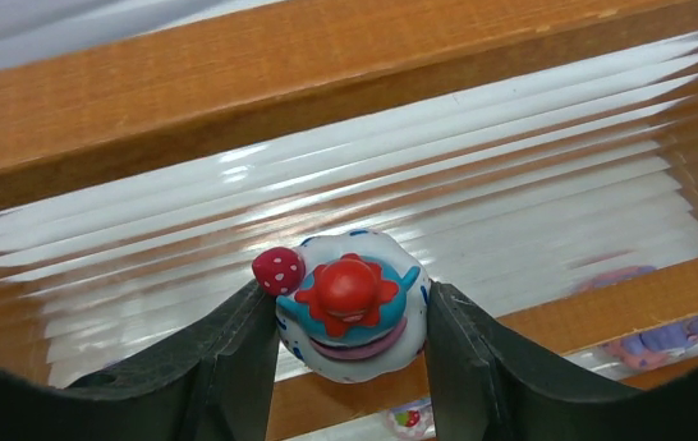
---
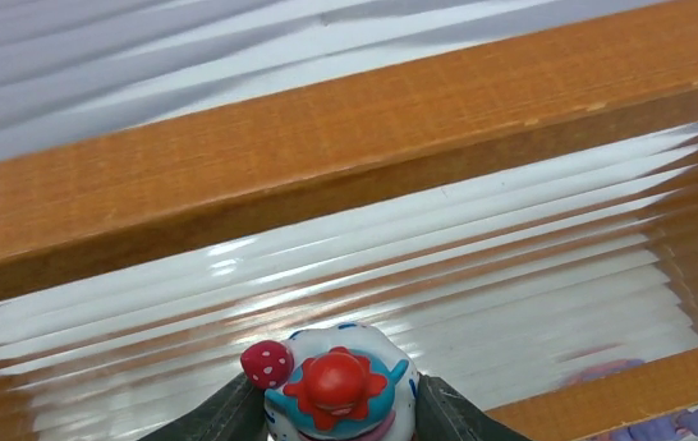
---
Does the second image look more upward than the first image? Yes.
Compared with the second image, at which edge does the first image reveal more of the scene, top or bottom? Bottom.
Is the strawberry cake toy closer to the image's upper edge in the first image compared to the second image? Yes.
